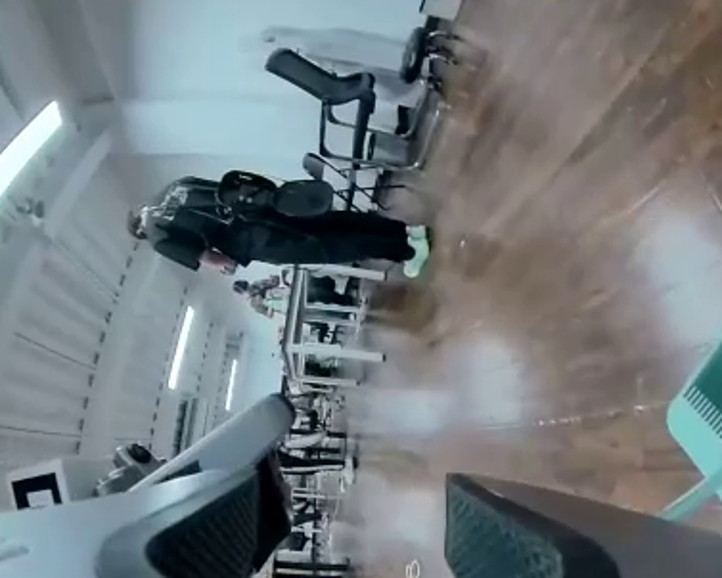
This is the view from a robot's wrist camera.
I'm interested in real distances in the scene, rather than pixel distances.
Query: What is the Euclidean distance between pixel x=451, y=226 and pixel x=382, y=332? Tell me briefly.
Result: The Euclidean distance from pixel x=451, y=226 to pixel x=382, y=332 measures 1.146 m.
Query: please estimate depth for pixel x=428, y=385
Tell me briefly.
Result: The camera is separated from pixel x=428, y=385 by 1.167 m.
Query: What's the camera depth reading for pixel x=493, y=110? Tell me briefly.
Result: Measured from the camera, pixel x=493, y=110 is 0.890 m away.
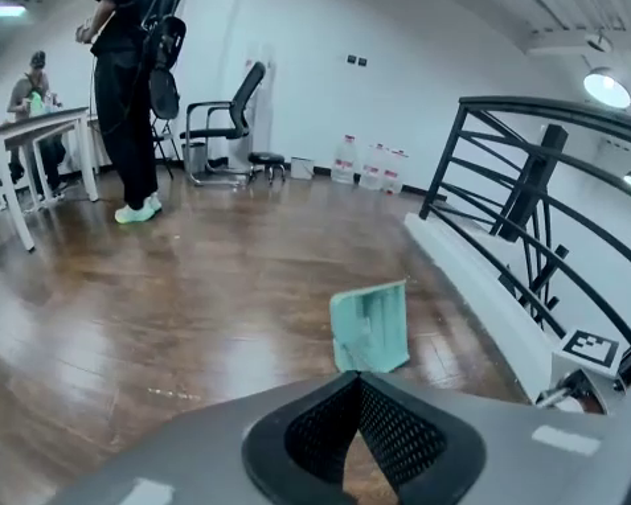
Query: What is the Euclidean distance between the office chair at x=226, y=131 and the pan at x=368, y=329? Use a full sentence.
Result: The Euclidean distance from the office chair at x=226, y=131 to the pan at x=368, y=329 measures 1.560 m.
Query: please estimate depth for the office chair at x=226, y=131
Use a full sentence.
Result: The camera is separated from the office chair at x=226, y=131 by 1.314 m.
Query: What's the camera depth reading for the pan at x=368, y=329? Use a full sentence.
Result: Measured from the camera, the pan at x=368, y=329 is 0.440 m away.
